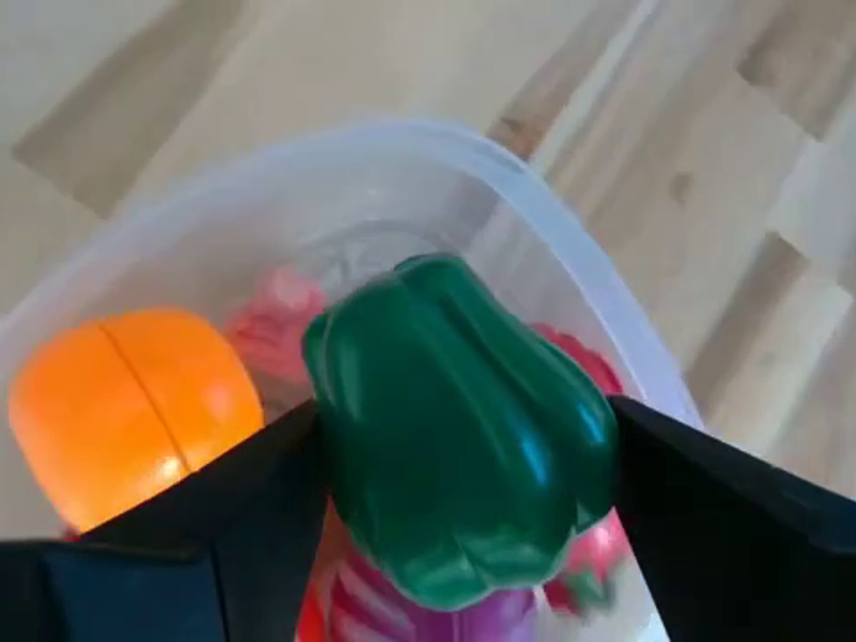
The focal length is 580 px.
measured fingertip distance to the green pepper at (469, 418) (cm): 2.8
